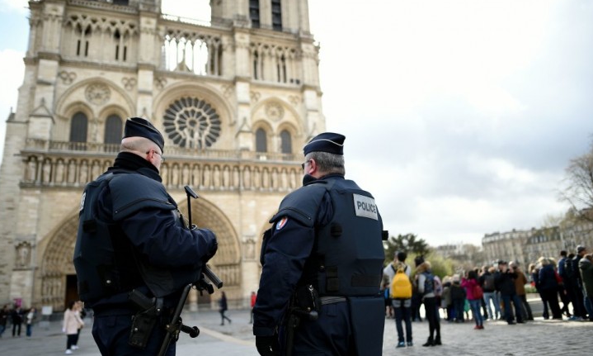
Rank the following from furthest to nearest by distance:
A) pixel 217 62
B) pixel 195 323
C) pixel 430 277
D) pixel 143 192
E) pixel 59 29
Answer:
pixel 217 62 → pixel 59 29 → pixel 195 323 → pixel 430 277 → pixel 143 192

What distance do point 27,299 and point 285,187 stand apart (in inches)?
575

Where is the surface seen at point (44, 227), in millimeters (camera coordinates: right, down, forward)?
(-12781, 2517, 19696)

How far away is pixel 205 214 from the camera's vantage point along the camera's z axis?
75.4 feet

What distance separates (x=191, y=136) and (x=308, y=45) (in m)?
10.8

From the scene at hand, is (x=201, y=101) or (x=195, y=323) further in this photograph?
(x=201, y=101)

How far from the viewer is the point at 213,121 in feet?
85.1

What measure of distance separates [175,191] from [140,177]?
20494 millimetres

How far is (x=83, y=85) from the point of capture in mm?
22730

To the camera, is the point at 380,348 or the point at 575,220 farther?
the point at 575,220

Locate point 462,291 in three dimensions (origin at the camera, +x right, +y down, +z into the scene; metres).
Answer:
(4.50, 3.09, 10.67)

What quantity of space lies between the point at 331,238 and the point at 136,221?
117cm

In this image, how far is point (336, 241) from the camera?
2487 mm

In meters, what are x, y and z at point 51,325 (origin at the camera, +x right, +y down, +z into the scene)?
(-11.43, 6.89, 18.06)

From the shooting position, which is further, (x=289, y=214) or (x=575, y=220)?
(x=575, y=220)

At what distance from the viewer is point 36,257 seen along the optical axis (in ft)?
63.0

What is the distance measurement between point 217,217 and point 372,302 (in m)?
21.1

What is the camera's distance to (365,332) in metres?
2.41

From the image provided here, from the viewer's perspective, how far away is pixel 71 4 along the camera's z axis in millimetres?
23176

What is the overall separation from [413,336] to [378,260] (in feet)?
21.3

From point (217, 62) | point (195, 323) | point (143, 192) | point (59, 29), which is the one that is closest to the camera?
point (143, 192)

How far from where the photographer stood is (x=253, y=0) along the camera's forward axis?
97.0ft

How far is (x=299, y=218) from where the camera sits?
2368 mm
